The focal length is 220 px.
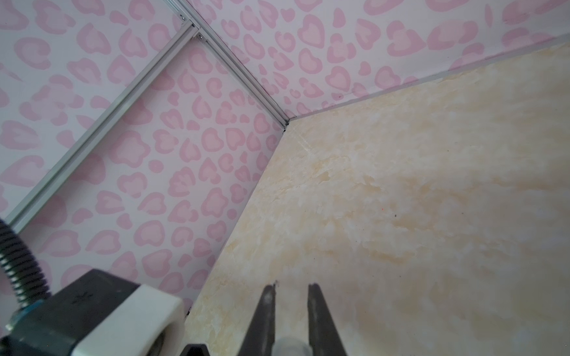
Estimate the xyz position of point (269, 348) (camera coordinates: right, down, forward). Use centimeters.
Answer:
(-0.5, 4.8, 6.7)

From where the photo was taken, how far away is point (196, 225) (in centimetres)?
67.5

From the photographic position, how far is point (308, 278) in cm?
38.7

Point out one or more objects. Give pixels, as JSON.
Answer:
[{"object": "clear pen cap", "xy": [290, 350]}]

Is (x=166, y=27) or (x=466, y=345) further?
(x=166, y=27)

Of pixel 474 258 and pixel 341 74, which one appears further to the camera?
pixel 341 74

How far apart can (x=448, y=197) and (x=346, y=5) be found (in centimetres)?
39.1

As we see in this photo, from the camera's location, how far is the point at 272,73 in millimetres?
686

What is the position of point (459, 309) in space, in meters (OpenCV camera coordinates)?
(0.190, 0.134, 0.236)

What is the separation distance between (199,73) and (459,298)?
751mm

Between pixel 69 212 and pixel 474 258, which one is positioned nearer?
pixel 474 258

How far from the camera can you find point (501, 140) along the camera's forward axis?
0.958ft

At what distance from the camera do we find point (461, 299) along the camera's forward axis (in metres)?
0.239

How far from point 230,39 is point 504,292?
0.768 meters

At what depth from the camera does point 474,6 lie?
1.130ft

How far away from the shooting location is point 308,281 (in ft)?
1.255

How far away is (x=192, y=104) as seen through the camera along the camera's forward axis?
2.150ft

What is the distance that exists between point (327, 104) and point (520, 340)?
0.605 metres
